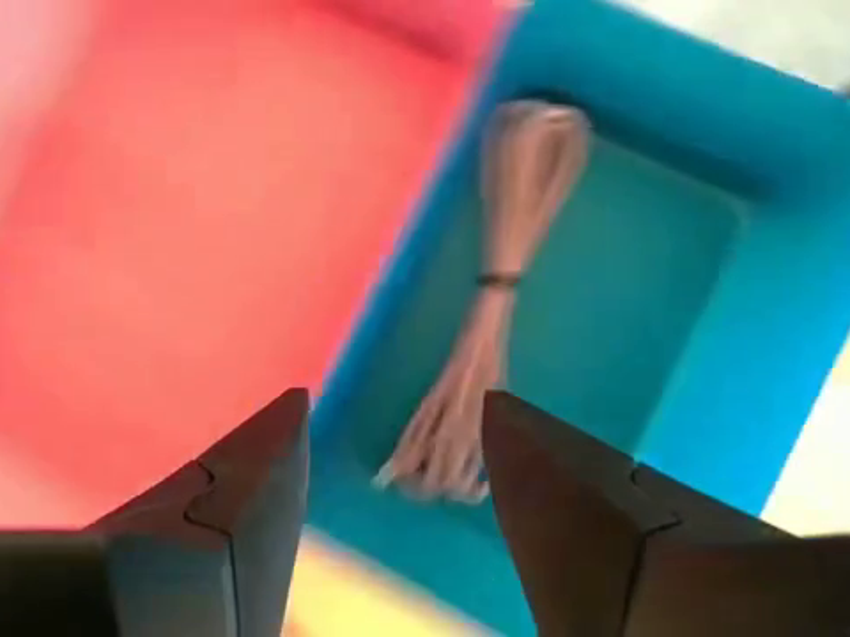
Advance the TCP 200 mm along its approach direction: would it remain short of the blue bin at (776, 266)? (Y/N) N.
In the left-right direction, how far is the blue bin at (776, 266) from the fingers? Right 0.151 m.
